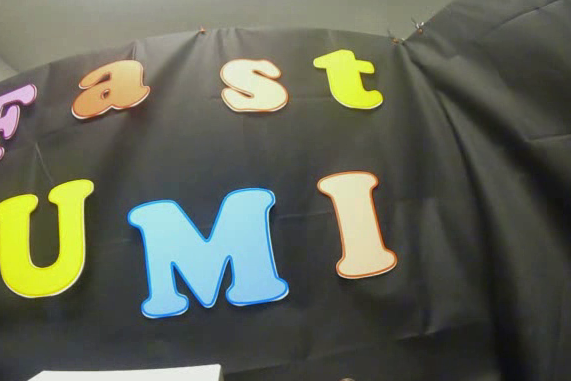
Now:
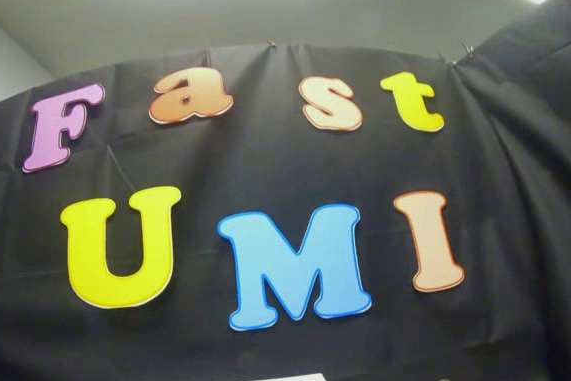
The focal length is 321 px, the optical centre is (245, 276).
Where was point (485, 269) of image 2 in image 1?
[423, 254]
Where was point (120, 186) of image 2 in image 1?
[43, 181]
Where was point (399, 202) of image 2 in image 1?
[323, 184]
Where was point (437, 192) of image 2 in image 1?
[368, 173]
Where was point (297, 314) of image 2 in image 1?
[208, 302]
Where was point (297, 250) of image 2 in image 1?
[207, 236]
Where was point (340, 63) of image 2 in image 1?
[271, 45]
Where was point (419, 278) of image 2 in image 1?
[343, 264]
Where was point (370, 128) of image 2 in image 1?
[296, 108]
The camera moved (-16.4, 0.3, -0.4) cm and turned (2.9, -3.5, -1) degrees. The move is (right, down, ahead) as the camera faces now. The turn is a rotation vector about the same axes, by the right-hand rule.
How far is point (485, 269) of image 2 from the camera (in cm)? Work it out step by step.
In image 1: (423, 254)
Lens distortion: too large to triangulate
Depth ≈ 71.8 cm
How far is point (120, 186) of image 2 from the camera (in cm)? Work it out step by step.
In image 1: (43, 181)
Lens distortion: too large to triangulate
Depth ≈ 73.5 cm
